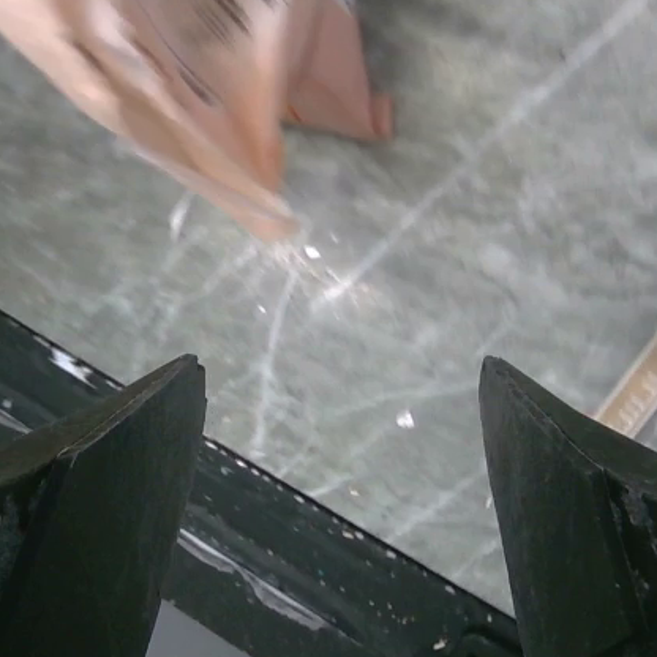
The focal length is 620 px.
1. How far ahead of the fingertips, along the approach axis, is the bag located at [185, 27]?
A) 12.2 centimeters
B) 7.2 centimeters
A) 12.2 centimeters
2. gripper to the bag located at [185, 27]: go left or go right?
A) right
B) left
B) left
